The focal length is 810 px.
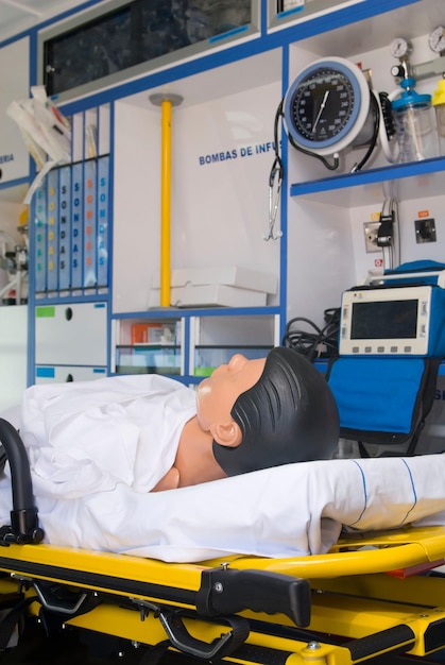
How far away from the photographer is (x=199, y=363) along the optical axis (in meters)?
3.18

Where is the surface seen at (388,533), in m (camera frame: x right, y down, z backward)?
(0.31, 0.37, -1.51)

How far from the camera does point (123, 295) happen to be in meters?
3.53

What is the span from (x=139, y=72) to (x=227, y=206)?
0.67m

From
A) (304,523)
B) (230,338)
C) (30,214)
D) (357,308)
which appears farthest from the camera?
(30,214)

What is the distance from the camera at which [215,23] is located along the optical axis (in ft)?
10.5

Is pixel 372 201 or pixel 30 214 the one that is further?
pixel 30 214

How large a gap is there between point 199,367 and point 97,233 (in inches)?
33.6

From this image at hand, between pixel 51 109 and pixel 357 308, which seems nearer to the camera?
pixel 357 308

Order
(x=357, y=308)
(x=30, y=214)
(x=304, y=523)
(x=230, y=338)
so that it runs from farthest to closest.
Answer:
(x=30, y=214) > (x=230, y=338) > (x=357, y=308) > (x=304, y=523)

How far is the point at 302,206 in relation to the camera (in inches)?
115

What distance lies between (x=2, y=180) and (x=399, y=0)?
2.31 m

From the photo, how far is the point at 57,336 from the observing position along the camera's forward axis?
3.80 metres

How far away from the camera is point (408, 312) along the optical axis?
8.09 ft

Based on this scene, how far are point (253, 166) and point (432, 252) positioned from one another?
0.89m

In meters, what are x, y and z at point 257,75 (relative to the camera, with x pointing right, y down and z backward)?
(0.14, -1.02, -3.23)

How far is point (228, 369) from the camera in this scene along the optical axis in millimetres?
1571

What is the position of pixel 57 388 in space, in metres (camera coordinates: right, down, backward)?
(-0.37, 0.12, -1.82)

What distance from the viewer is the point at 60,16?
3.86 m

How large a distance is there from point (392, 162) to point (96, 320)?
59.1 inches

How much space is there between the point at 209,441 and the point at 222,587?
433 millimetres

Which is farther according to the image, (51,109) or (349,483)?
(51,109)

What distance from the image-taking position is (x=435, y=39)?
271cm
